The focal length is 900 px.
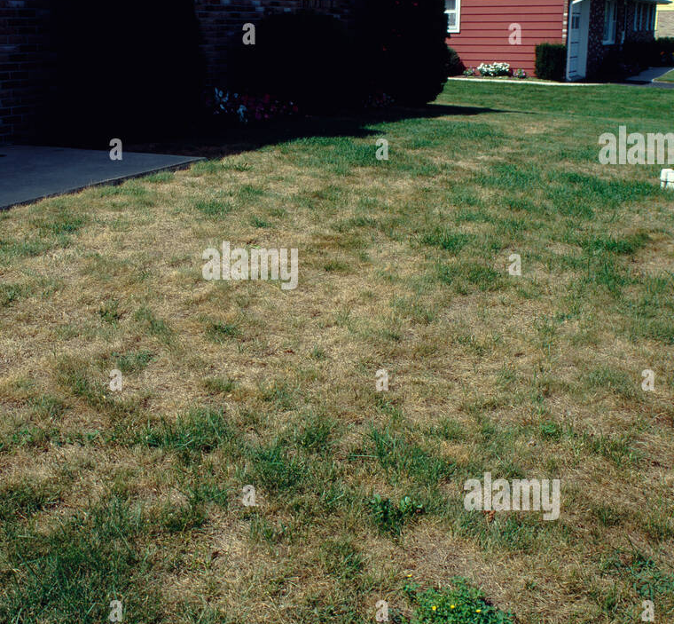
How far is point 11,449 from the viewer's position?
345 centimetres

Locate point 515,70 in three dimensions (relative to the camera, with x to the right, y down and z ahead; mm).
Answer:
(6087, -8290, 31448)

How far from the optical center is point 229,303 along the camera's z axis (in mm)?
5170

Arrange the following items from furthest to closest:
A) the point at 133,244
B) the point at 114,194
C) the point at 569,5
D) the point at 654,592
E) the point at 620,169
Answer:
1. the point at 569,5
2. the point at 620,169
3. the point at 114,194
4. the point at 133,244
5. the point at 654,592

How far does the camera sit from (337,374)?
4.39m

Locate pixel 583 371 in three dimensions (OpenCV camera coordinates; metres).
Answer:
(1.24, 0.30, 4.67)

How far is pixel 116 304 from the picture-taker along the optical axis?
197 inches

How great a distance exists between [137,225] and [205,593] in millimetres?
4147

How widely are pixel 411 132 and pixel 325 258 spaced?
20.5 ft

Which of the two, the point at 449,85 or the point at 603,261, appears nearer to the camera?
the point at 603,261

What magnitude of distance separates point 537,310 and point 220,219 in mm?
2539

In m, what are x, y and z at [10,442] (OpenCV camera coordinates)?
(-1.31, 0.52, 3.49)

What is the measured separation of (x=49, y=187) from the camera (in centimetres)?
734

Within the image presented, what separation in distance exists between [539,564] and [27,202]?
5.14 meters

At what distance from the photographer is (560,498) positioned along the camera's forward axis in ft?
11.4

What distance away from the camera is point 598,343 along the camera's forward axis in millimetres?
5066

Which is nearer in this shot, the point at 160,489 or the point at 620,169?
the point at 160,489

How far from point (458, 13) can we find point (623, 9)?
1540 cm

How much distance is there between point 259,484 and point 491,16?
3088 cm

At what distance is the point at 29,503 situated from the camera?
10.2 ft

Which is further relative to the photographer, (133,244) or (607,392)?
(133,244)

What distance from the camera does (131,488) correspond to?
326 cm

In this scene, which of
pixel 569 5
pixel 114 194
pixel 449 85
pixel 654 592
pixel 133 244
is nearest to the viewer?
pixel 654 592
